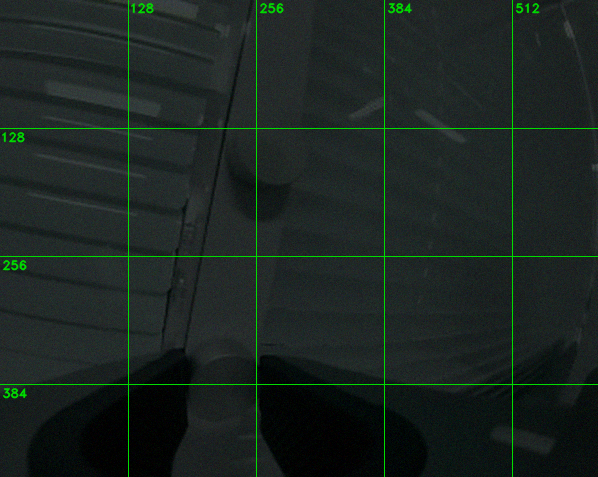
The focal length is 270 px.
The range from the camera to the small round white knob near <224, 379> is 10.1 centimeters.
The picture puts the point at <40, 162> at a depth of 8.2 centimeters.
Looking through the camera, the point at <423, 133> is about 20.6 centimeters away.
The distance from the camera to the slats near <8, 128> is 7.1 centimeters.
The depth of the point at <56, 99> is 8.2 centimeters.
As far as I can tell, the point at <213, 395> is 9.9 centimeters from the camera.
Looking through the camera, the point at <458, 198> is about 23.5 centimeters away.
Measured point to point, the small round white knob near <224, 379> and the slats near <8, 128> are 14.9 centimeters apart.
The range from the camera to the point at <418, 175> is 20.4 centimeters.
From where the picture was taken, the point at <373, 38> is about 17.5 centimeters away.
